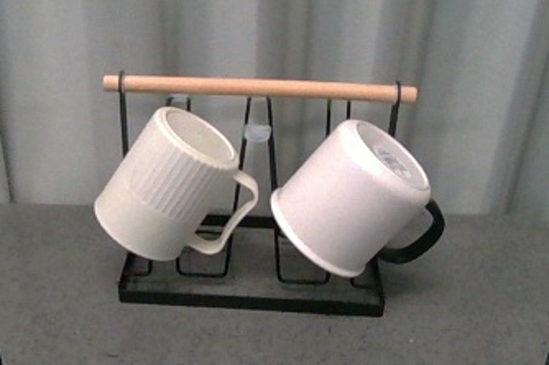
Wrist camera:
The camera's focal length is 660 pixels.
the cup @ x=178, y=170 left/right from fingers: 3 cm to the left.
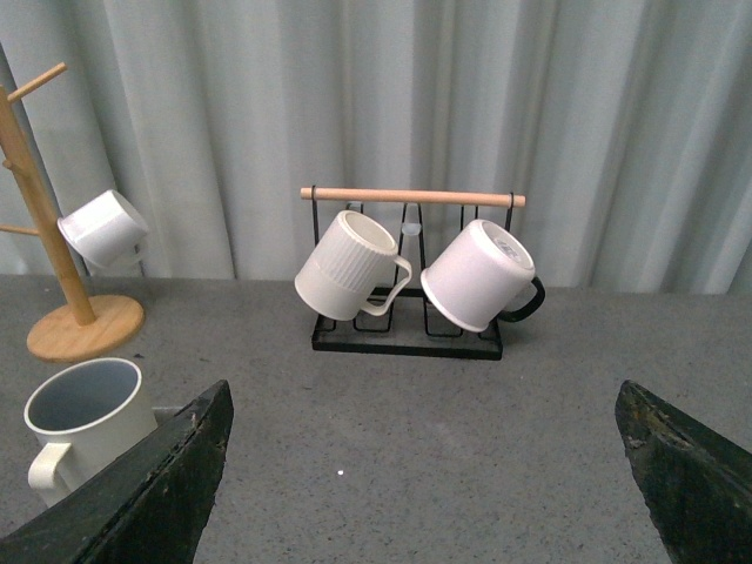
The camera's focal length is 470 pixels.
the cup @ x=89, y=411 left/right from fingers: 25 cm to the left.
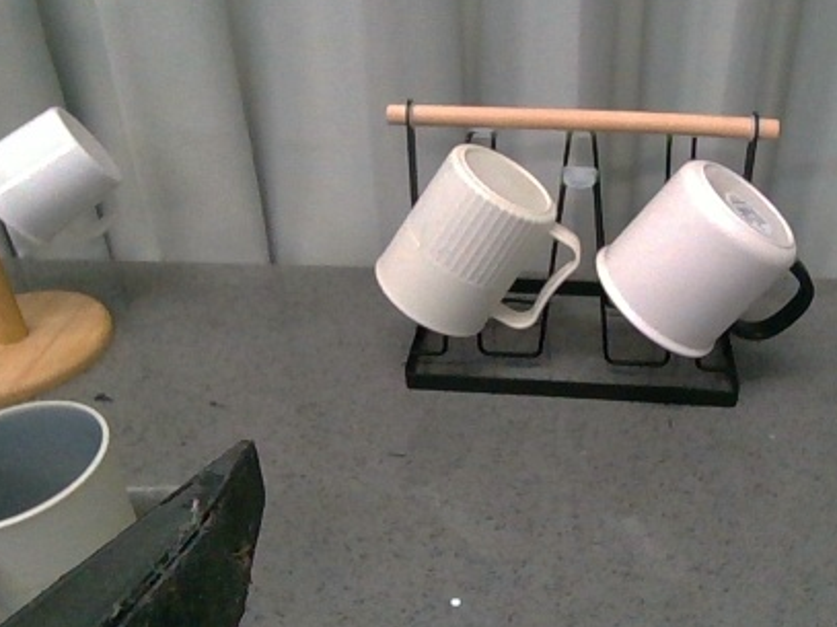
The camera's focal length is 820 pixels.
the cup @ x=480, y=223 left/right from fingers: 3 cm to the left.
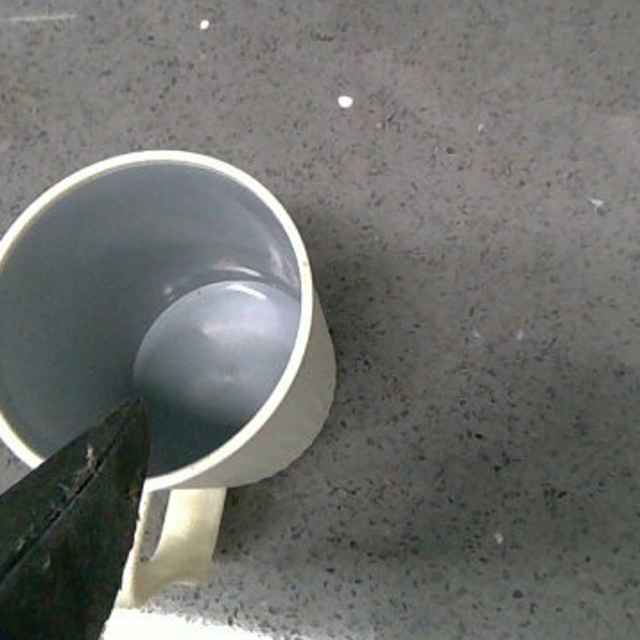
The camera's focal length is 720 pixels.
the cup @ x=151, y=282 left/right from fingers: 8 cm to the left.
